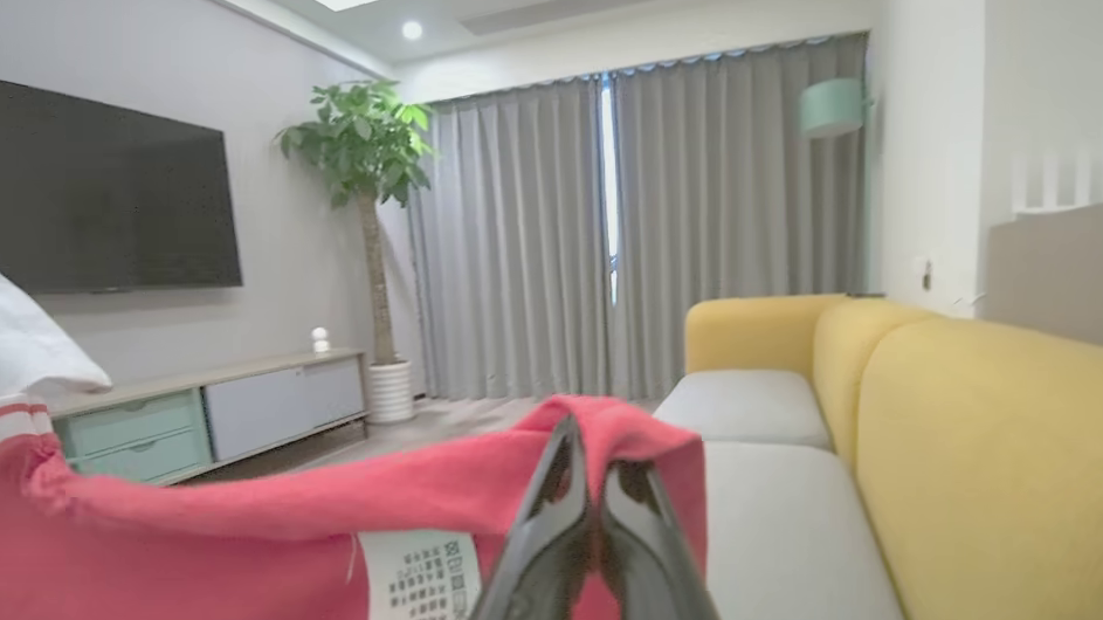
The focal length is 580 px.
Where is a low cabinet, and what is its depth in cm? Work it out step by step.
Location: (215, 419)
Opposite edges: (205, 374), (221, 465)
Apparent size = √((221 − 205)² + (465 − 374)²) = 92 px
Physical size ≈ 36.9 cm
Distance from the camera = focal length × physical size ÷ apparent size = 580 × 36.9 ÷ 92 = 232.6 cm
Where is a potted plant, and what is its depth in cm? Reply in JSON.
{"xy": [369, 151], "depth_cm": 310.1}
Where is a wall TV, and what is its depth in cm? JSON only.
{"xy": [53, 186], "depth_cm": 194.5}
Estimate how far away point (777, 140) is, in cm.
325.0
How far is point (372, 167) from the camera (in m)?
3.157
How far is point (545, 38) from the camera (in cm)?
348.1
